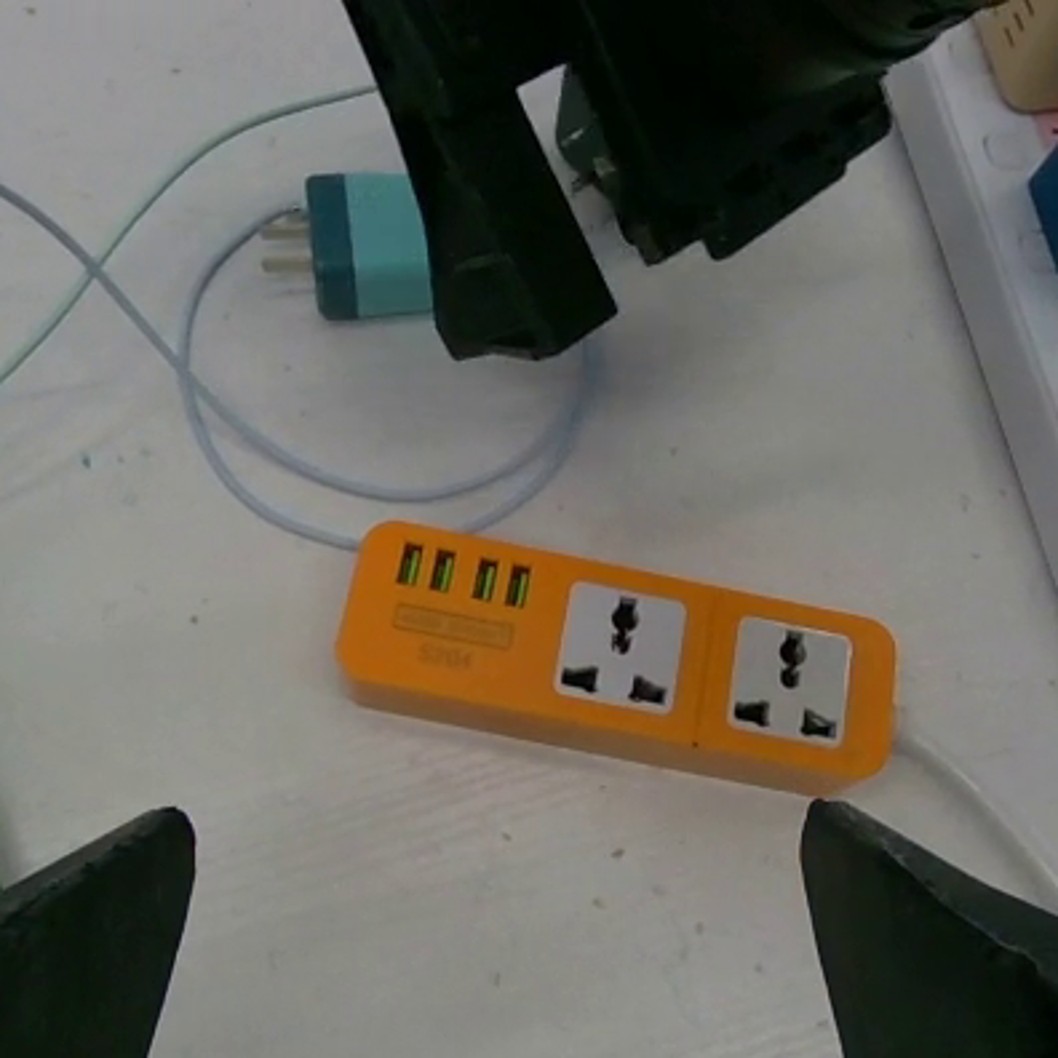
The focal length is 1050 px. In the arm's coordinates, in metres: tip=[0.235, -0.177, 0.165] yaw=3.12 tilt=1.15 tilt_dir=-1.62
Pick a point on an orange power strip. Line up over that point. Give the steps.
Orange power strip: at (476, 634)
Going straight down, the gripper lands at: (476, 900)
Gap right in the image ≈ -0.002 m
Gap up in the image ≈ 0.069 m
Image right, in the arm's axes = (cos(yaw), sin(yaw)) = (cos(3.12), sin(3.12)) = (-1.000, 0.022)
Image up, in the arm's axes = (-sin(yaw), cos(yaw)) = (-0.022, -1.000)
Move = gap right × image right + gap up × image up = -0.002 × (-1.000, 0.022) + 0.069 × (-0.022, -1.000) = (0.000, -0.069) m
New position = tip + move = (0.235, -0.177) + (0.000, -0.069) = (0.235, -0.246) m
Distance to move = √(0.000² + (-0.069)²) = 0.069 m
Lined up before the move (within 0.02 m)? 0.069 ≥ 0.02, so no
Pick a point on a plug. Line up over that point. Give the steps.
Plug: at (364, 228)
Going straight down, the gripper lands at: (476, 900)
Gap right in the image ≈ -0.041 m
Gap up in the image ≈ 0.204 m
Image right, in the arm's axes = (cos(yaw), sin(yaw)) = (cos(3.12), sin(3.12)) = (-1.000, 0.022)
Image up, in the arm's axes = (-sin(yaw), cos(yaw)) = (-0.022, -1.000)
Move = gap right × image right + gap up × image up = -0.041 × (-1.000, 0.022) + 0.204 × (-0.022, -1.000) = (0.037, -0.205) m
New position = tip + move = (0.235, -0.177) + (0.037, -0.205) = (0.272, -0.382) m
Distance to move = √(0.037² + (-0.205)²) = 0.208 m
Lined up before the move (within 0.02 m)? 0.208 ≥ 0.02, so no
